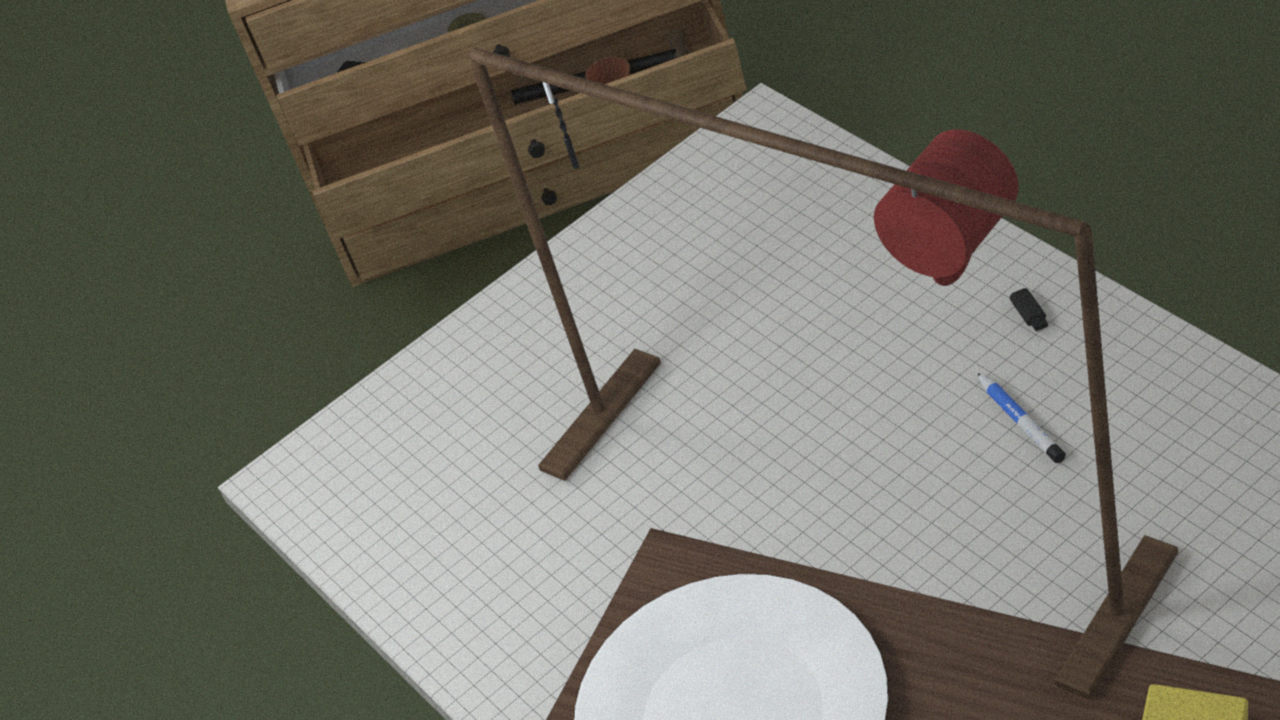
Calculate the distance from the plug @ (1029,309) to the mug @ (939,221).
1.6 feet

Tell me: the surface at (304,697) or the mug @ (939,221), which is nearer the camera?
the mug @ (939,221)

What is the distance between the camera and the surface at (1099,644)?
5.4 feet

How far from the marker @ (1022,419) is the surface at (609,705)?
1.5 feet

I need to know which of the surface at (1095,159) and the surface at (551,402) is farther from the camera.
the surface at (1095,159)

Give me the depth of the plug @ (1029,309).
6.3 feet

